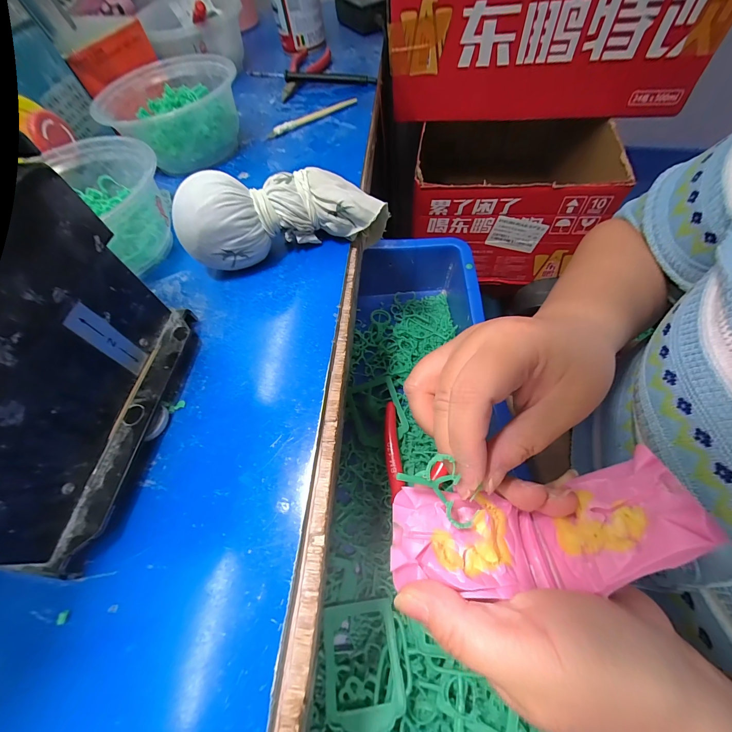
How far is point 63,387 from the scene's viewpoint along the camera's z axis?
15.3 centimetres

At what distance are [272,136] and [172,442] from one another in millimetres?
336

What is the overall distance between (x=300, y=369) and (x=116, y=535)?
130 mm

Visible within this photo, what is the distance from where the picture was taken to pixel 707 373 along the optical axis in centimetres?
16.2

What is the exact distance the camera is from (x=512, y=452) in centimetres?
14.9

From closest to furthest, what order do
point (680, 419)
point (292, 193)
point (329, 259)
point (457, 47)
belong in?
1. point (680, 419)
2. point (292, 193)
3. point (329, 259)
4. point (457, 47)

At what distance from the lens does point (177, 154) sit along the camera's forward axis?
307mm

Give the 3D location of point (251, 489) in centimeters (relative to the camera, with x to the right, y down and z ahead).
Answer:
(-6.1, 6.6, 17.2)

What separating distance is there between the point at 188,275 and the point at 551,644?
1.001 ft

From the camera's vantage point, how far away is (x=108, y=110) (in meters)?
0.312

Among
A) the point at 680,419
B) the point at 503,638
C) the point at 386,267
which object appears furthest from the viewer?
the point at 386,267

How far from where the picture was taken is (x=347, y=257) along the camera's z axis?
25.1 cm

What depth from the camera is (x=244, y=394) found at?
0.201 meters

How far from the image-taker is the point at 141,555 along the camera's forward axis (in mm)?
162

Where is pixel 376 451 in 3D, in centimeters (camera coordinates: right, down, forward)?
(1.0, 8.4, 31.3)

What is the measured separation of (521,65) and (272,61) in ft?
1.156

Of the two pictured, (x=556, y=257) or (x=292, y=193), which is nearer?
(x=292, y=193)

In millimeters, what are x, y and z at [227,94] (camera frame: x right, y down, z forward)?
(-133, -260, 308)

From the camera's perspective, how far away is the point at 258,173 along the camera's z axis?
31.8 centimetres

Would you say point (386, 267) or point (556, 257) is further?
point (556, 257)

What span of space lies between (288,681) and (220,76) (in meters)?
0.482

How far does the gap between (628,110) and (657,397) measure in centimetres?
49.3

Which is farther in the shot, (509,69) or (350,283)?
(509,69)
